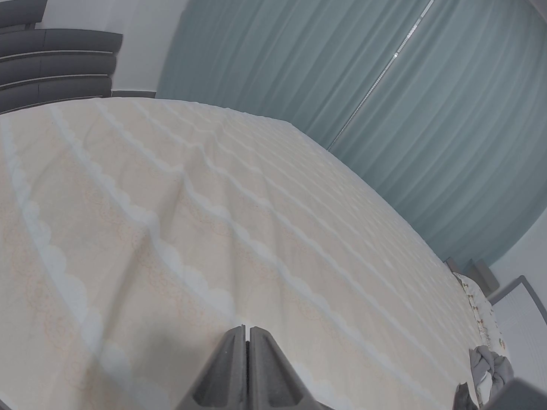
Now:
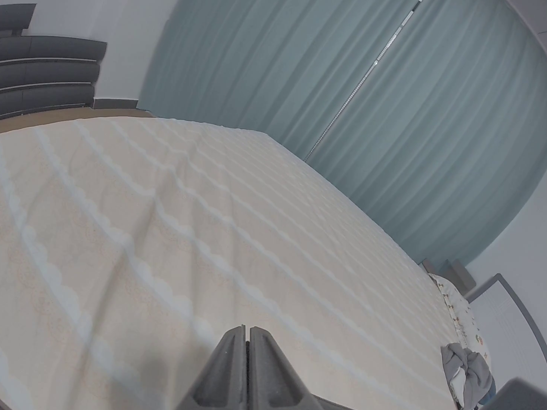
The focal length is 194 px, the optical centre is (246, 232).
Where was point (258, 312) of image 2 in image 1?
[307, 310]
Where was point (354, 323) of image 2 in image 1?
[398, 322]
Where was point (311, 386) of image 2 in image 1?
[363, 395]
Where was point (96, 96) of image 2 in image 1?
[113, 88]
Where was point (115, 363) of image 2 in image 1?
[134, 379]
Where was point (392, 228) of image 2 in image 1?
[418, 224]
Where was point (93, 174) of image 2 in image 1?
[112, 149]
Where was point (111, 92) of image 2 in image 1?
[129, 84]
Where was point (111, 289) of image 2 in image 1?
[130, 279]
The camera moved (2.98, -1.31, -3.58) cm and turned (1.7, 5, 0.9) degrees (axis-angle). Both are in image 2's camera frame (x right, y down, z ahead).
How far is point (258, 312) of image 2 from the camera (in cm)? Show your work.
In image 1: (307, 310)
Lens distortion: too large to triangulate
Estimated depth ~ 20.8 cm
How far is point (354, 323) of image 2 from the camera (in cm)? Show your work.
In image 1: (398, 322)
Lens distortion: too large to triangulate
Estimated depth ~ 27.7 cm
